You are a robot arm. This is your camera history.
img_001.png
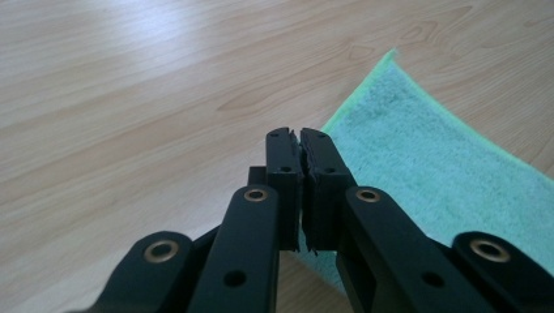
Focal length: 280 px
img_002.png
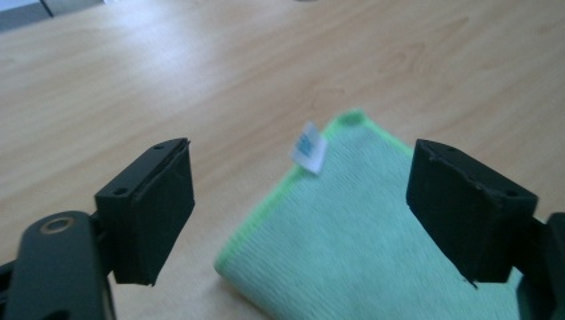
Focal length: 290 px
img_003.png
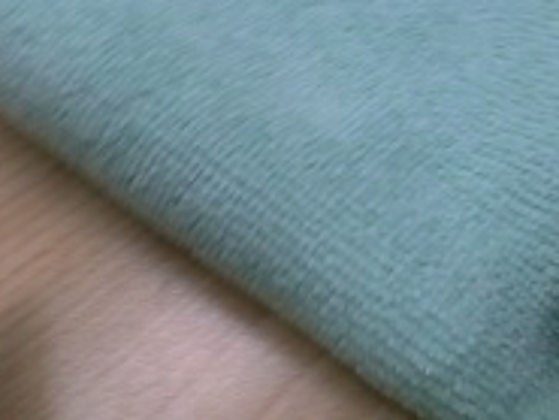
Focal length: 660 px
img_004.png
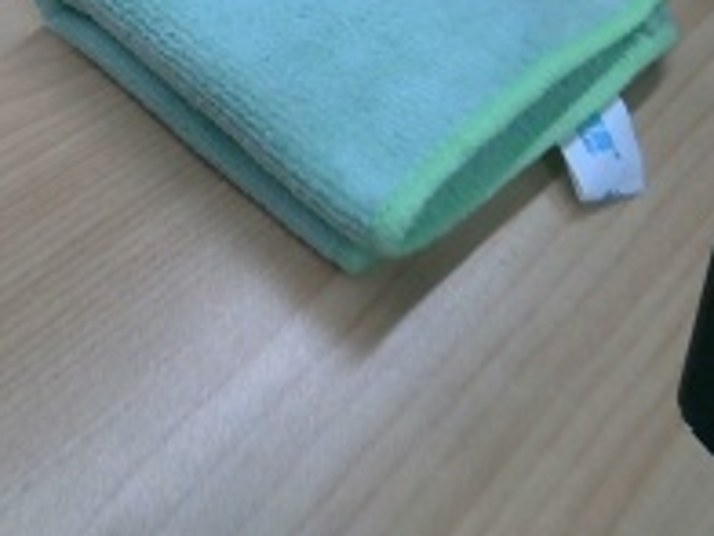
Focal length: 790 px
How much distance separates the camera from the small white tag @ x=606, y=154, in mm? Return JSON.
{"value_mm": 197}
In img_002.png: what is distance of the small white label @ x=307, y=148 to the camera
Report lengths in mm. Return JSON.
{"value_mm": 186}
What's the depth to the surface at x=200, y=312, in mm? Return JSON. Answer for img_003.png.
{"value_mm": 103}
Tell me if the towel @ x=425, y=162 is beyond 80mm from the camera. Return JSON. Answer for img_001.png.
{"value": true}
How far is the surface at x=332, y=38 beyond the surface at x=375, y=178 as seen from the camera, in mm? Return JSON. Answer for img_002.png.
{"value_mm": 75}
